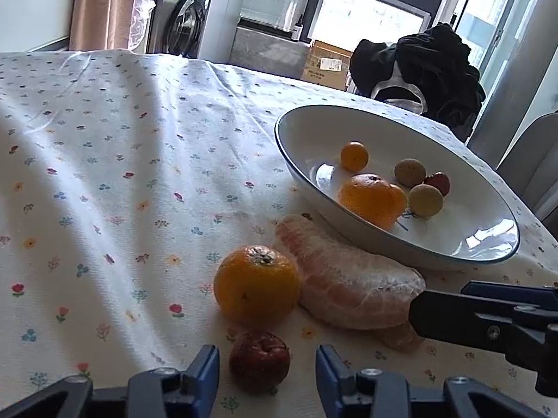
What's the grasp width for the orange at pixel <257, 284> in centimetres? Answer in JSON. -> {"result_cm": 3.9}
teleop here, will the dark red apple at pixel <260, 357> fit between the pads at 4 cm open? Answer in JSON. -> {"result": true}
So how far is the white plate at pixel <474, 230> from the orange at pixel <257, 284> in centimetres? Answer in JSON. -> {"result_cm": 21.9}
